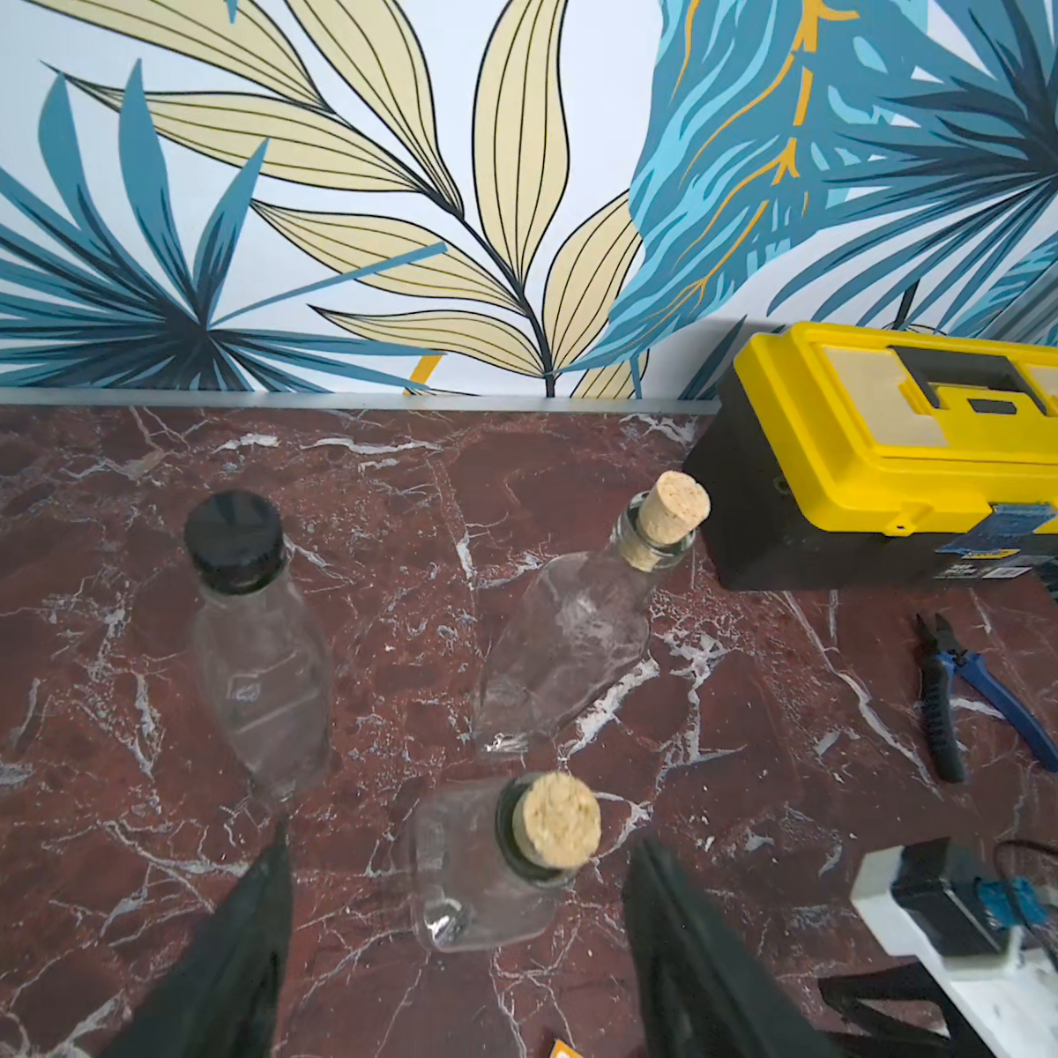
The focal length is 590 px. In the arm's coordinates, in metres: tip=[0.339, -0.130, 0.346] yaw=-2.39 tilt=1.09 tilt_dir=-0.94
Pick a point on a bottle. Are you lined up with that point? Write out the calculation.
Bottle: at (577, 633)
Where the gripper would land if lowered vertically: (333, 942)
Offset right in the picture: about 0.090 m
Offset up in the picture: about 0.111 m
Picture right, in the arm's axes = (cos(yaw), sin(yaw)) = (cos(-2.39), sin(-2.39)) = (-0.731, -0.683)
Picture up, in the arm's axes = (-sin(yaw), cos(yaw)) = (0.683, -0.731)
Move = offset right * picture right + offset up * picture up = 0.090 * (-0.731, -0.683) + 0.111 * (0.683, -0.731) = (0.010, -0.143) m
Goal = tip + move = (0.339, -0.130) + (0.010, -0.143) = (0.349, -0.273) m
Length of the move = sqrt(0.010^2 + (-0.143)^2) = 0.143 m
Lined up (within 0.02 m)? 0.143 >= 0.02, so no
